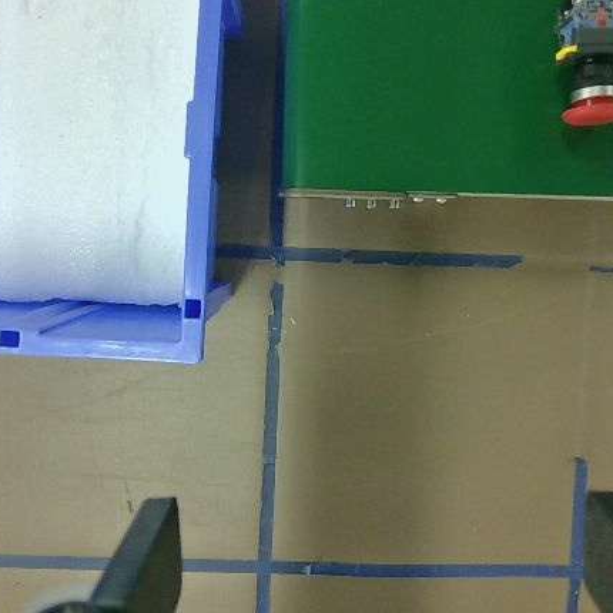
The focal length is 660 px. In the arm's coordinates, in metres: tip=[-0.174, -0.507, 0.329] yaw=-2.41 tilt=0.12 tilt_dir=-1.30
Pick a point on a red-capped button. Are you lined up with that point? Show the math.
Red-capped button: pixel (600, 110)
Where the gripper would land: (321, 349)
Gap right in the picture ≈ 0.168 m
Gap up in the picture ≈ 0.153 m
Picture right, in the arm's axes = (cos(yaw), sin(yaw)) = (cos(-2.41), sin(-2.41)) = (-0.744, -0.668)
Picture up, in the arm's axes = (-sin(yaw), cos(yaw)) = (0.668, -0.744)
Move = gap right × picture right + gap up × picture up = 0.168 × (-0.744, -0.668) + 0.153 × (0.668, -0.744) = (-0.023, -0.226) m
Goal = tip + move = (-0.174, -0.507) + (-0.023, -0.226) = (-0.197, -0.733) m
Length of the move = √((-0.023)² + (-0.226)²) = 0.227 m
Lined up (within 0.02 m)? 0.227 ≥ 0.02, so no
